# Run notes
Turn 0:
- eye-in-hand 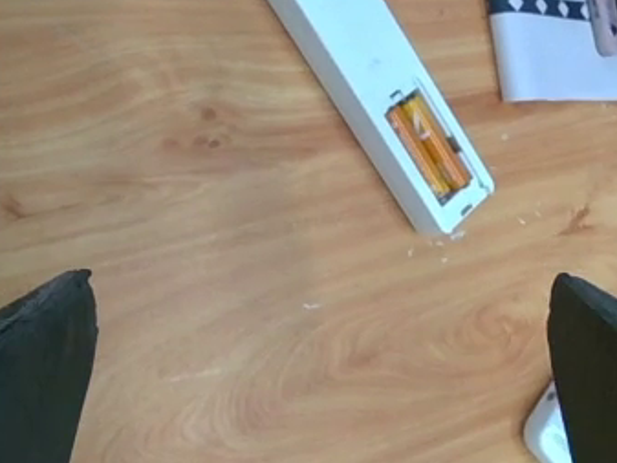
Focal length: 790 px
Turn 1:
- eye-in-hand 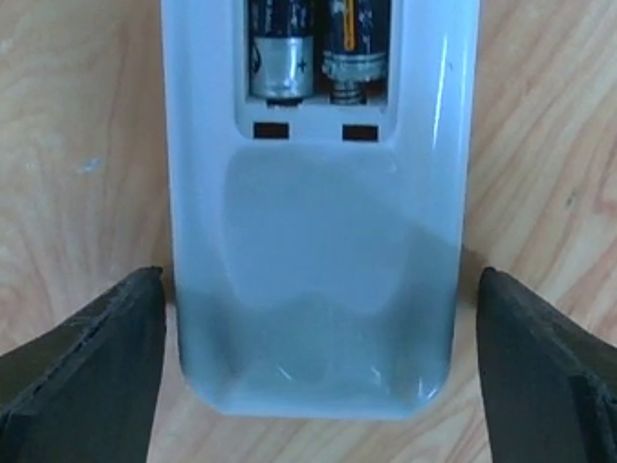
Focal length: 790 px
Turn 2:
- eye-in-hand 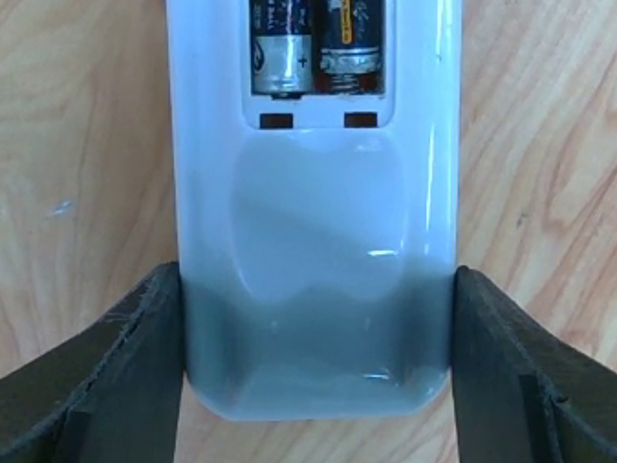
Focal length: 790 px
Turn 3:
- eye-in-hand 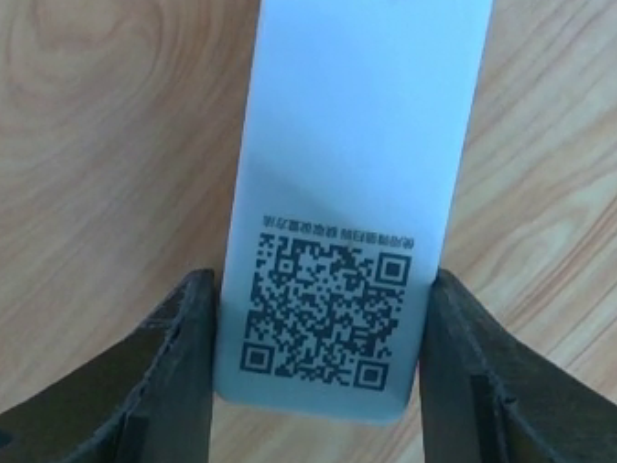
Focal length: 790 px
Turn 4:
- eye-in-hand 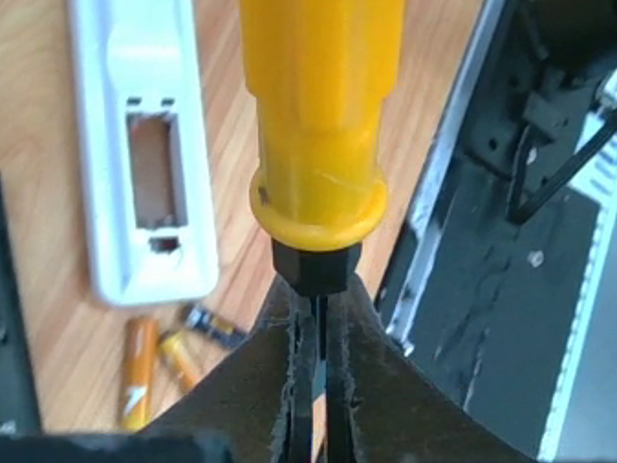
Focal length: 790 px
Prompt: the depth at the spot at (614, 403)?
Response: Approximately 437 mm.

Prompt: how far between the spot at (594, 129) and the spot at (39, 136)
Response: Approximately 304 mm.

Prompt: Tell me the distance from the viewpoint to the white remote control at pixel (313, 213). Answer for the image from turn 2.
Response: Approximately 131 mm.

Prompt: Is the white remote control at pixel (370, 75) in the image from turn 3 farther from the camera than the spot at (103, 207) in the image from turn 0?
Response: No.

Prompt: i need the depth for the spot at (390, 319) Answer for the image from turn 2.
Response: Approximately 136 mm.

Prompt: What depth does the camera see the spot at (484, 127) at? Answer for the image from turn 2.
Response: Approximately 150 mm.

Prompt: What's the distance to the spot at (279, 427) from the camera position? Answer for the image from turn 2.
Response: Approximately 163 mm.

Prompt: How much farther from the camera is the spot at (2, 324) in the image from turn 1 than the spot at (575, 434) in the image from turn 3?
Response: 86 mm.

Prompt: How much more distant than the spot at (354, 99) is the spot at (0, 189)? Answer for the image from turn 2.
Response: Approximately 22 mm.

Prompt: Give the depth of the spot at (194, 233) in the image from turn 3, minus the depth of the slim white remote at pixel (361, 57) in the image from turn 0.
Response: -156 mm.

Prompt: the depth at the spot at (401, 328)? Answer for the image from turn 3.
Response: Approximately 125 mm.

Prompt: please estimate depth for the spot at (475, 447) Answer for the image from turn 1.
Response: Approximately 166 mm.

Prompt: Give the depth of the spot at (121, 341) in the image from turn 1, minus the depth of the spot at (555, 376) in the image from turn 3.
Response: 22 mm.

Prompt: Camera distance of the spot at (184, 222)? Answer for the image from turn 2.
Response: Approximately 133 mm.

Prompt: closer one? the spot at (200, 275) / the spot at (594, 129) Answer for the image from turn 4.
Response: The spot at (200, 275).

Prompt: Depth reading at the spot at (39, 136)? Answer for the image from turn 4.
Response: Approximately 304 mm.

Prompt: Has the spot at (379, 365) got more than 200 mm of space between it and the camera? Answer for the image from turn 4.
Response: No.

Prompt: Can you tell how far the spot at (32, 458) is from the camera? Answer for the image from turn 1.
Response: Approximately 80 mm.

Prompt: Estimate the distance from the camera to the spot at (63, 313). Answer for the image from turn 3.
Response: Approximately 155 mm.

